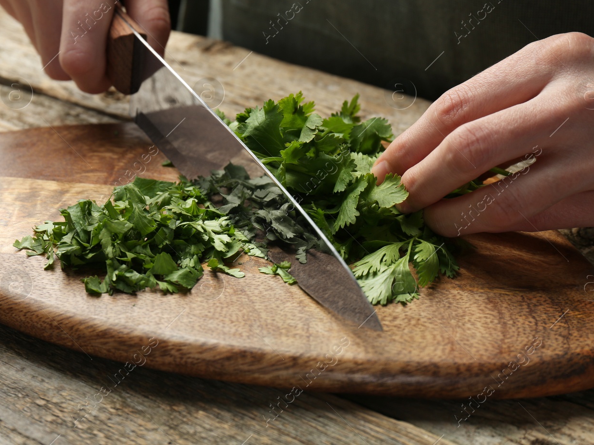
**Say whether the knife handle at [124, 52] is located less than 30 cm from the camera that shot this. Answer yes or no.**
no

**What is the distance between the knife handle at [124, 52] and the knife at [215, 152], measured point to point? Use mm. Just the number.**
87

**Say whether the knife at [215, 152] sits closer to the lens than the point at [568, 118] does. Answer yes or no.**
no

